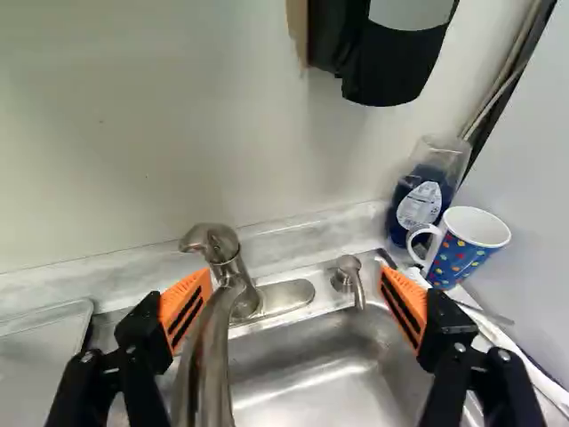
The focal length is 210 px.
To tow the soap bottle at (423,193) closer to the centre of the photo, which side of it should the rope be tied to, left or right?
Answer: left
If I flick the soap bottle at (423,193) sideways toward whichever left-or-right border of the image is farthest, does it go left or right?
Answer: left
